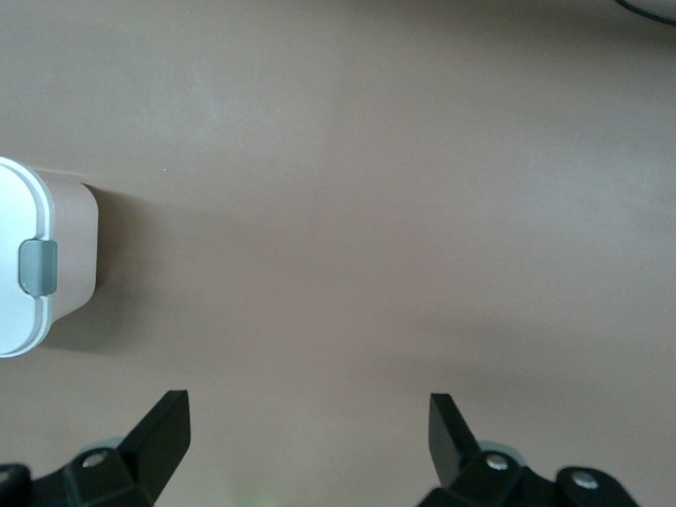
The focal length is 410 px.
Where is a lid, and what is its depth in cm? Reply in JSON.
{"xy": [26, 205], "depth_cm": 45.4}
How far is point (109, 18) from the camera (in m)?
0.57
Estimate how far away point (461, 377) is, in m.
0.64
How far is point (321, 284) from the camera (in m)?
0.62
